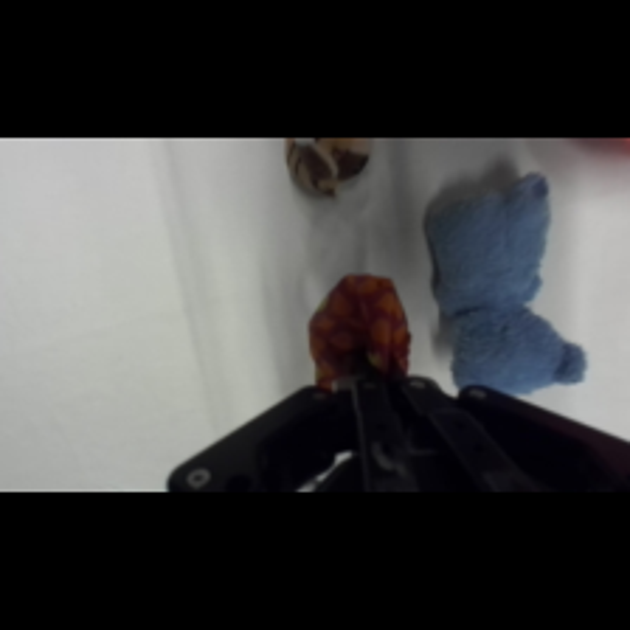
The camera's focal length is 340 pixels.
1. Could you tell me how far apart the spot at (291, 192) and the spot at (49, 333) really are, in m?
I'd say 0.261 meters.
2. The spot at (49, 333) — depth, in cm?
The spot at (49, 333) sits about 31.8 centimeters away.
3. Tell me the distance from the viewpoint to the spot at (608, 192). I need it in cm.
25.9 centimeters or so.
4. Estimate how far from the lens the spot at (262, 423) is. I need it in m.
0.100 meters from the camera.
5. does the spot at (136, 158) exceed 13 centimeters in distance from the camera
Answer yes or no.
Yes.
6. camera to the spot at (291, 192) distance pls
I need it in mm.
It's about 273 millimeters away.
